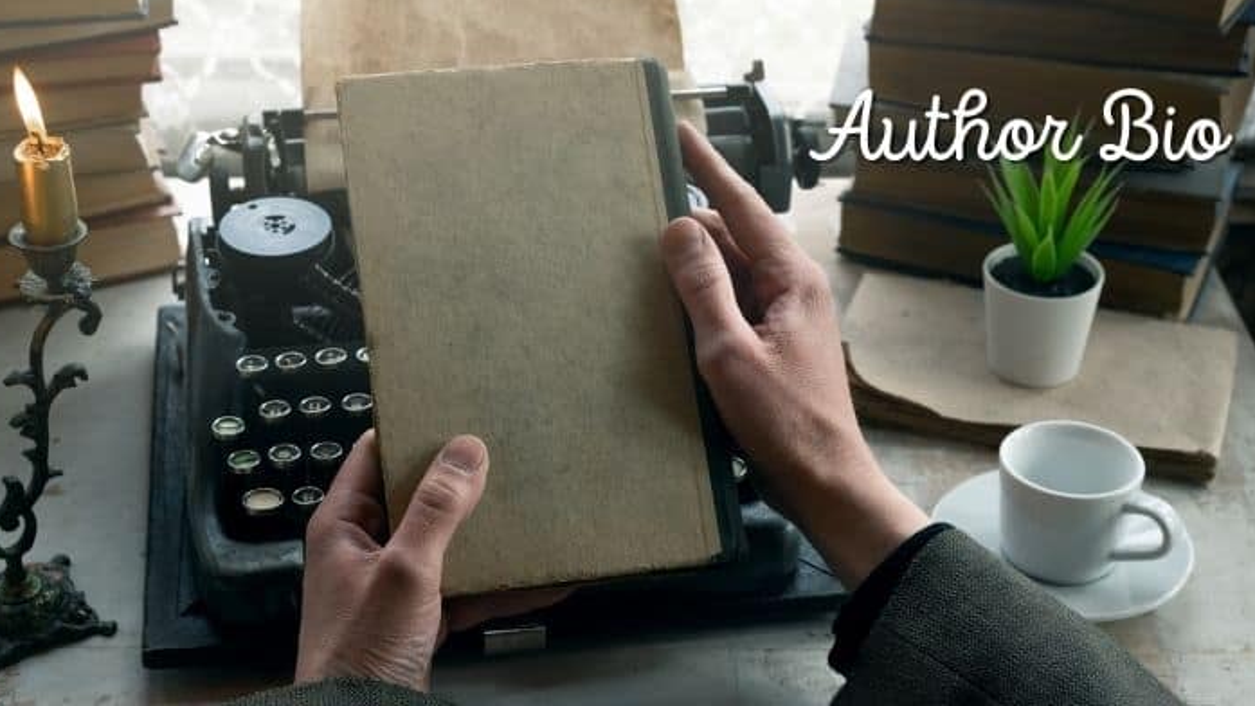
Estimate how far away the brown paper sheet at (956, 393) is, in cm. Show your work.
Edge pixels: (844, 341), (1231, 408)
True size ≈ 28.6 cm
Size in the image = √((1231 − 844)² + (408 − 341)²) = 393 px
Focal length ≈ 1600 px
Distance = focal length × true size ÷ size in the image = 1600 × 28.6 ÷ 393 = 116.4 cm
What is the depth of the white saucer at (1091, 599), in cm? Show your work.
Edge pixels: (932, 514), (1186, 583)
True size ≈ 16.0 cm
Size in the image = √((1186 − 932)² + (583 − 514)²) = 263 px
Distance = focal length × true size ÷ size in the image = 1600 × 16.0 ÷ 263 = 97.3 cm
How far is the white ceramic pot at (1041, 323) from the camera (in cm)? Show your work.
Edge pixels: (1012, 243), (1012, 384)
True size ≈ 10.0 cm
Size in the image = 384 − 243 = 141 px
Distance = focal length × true size ÷ size in the image = 1600 × 10.0 ÷ 141 = 113.5 cm
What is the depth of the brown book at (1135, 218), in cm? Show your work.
Edge pixels: (842, 197), (1231, 191)
True size ≈ 30.0 cm
Size in the image = √((1231 − 842)² + (197 − 191)²) = 389 px
Distance = focal length × true size ÷ size in the image = 1600 × 30.0 ÷ 389 = 123.4 cm
